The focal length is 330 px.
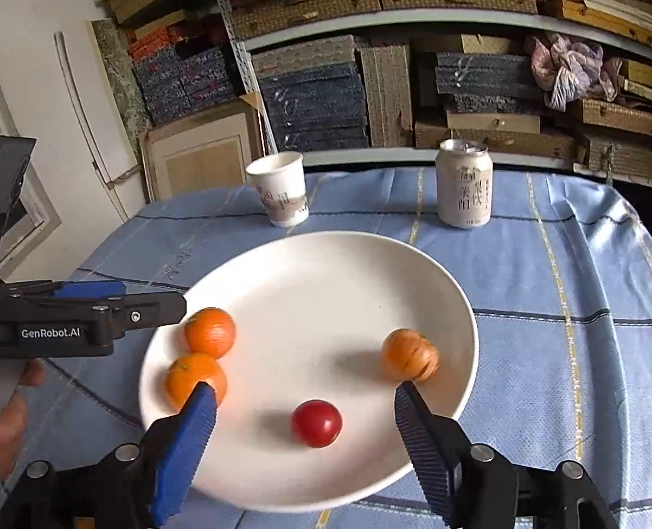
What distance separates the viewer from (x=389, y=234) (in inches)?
14.87

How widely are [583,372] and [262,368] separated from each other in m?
0.256

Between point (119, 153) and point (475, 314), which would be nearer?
point (475, 314)

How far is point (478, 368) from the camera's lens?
21.9 cm

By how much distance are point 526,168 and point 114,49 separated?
1852 mm

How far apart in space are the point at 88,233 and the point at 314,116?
1073mm

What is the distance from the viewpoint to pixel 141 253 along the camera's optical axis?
47.0cm

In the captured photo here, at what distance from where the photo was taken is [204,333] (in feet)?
0.787

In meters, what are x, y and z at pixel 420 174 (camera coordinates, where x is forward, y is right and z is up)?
(0.462, 0.137, 0.132)

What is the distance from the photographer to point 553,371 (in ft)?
0.652

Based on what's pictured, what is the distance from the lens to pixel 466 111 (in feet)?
3.288

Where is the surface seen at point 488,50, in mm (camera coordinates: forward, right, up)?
(895, 572, 766)

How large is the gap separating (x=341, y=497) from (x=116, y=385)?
9.83 inches

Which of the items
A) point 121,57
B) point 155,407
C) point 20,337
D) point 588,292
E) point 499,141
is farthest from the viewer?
point 121,57

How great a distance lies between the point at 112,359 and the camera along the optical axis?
295 mm

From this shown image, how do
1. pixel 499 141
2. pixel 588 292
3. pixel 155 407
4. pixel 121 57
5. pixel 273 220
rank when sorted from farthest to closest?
pixel 121 57 → pixel 499 141 → pixel 273 220 → pixel 588 292 → pixel 155 407

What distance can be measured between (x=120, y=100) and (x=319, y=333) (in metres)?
1.611

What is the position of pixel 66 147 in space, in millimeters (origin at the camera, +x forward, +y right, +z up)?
(1038, -1075, 540)

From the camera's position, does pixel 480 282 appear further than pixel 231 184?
No

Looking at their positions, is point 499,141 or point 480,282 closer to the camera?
point 480,282

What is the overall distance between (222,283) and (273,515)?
0.708 feet

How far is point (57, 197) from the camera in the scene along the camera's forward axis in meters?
1.032

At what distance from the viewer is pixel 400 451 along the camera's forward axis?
0.533ft
